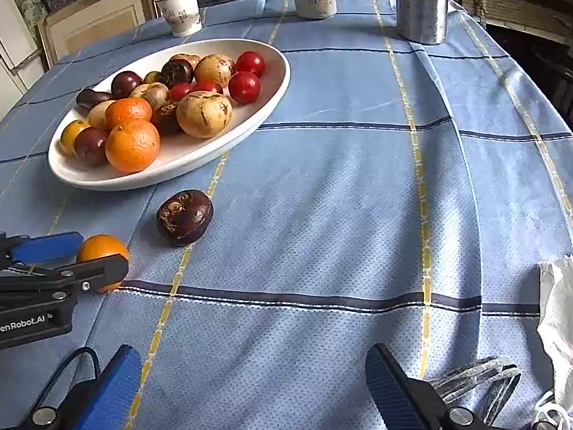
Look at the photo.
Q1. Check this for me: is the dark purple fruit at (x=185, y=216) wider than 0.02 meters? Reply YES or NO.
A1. YES

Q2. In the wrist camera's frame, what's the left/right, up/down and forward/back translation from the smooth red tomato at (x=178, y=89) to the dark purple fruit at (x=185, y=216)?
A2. 0.030 meters right, then 0.141 meters down, then 0.079 meters back

